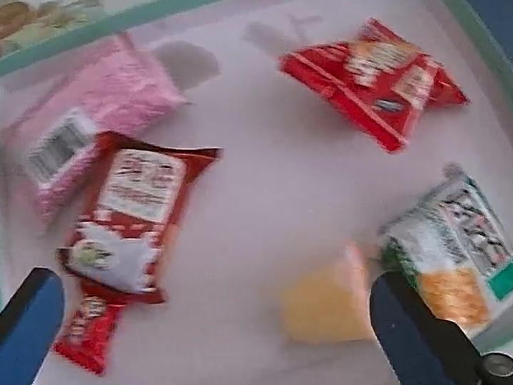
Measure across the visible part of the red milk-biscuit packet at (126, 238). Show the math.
True size ≈ 7.4 cm
Edge pixels: (107, 295), (158, 146)
Size in pixels = √((158 − 107)² + (295 − 146)²) = 157 px
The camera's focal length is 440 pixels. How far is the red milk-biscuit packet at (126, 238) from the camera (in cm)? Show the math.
Distance = focal length × true size ÷ size in pixels = 440 × 7.4 ÷ 157 = 20.7 cm
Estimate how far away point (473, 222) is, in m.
0.17
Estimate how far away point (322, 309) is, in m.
0.16
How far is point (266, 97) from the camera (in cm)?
24.3
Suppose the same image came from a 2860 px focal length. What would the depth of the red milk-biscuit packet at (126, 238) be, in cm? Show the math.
Distance = focal length × true size ÷ size in pixels = 2860 × 7.4 ÷ 157 = 134.8 cm
